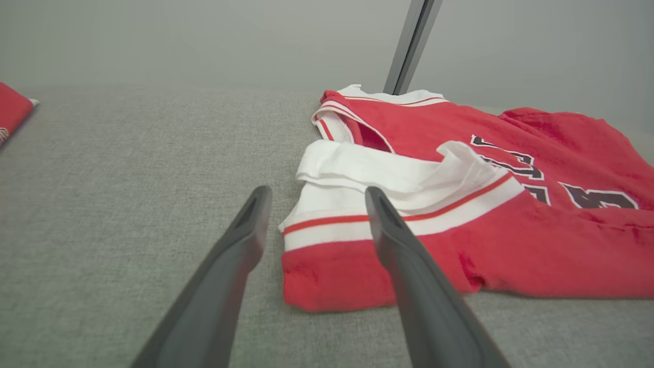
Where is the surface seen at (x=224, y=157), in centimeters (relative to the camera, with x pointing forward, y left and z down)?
(19.0, 7.8, -1.5)

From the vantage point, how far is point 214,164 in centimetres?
18.2

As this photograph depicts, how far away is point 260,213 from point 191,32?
1.835 ft

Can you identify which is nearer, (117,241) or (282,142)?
(117,241)

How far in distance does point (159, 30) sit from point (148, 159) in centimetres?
45.5

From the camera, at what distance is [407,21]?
1.700 feet

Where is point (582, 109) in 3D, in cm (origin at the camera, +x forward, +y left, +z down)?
(71.0, -76.4, -20.6)

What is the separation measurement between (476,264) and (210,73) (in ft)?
1.974

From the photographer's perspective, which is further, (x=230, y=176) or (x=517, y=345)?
(x=230, y=176)

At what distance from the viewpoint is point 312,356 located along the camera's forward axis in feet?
0.347

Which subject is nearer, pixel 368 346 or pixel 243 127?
pixel 368 346

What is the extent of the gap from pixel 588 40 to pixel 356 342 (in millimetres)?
886

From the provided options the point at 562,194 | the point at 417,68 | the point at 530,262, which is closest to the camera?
the point at 530,262

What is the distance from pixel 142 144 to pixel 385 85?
549 millimetres

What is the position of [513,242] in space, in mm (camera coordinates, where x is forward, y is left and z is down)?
(149, -113, 39)

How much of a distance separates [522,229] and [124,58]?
0.709m

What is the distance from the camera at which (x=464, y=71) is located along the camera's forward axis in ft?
1.993

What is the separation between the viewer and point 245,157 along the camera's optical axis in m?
0.192

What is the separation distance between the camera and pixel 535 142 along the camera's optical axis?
24.2cm

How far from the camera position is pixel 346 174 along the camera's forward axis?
0.493 ft

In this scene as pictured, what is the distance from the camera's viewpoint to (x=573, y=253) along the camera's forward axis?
14.6 centimetres

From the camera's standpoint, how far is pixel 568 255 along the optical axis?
14.5 cm

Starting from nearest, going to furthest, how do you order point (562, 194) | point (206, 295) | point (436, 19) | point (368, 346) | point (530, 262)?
point (206, 295)
point (368, 346)
point (530, 262)
point (562, 194)
point (436, 19)
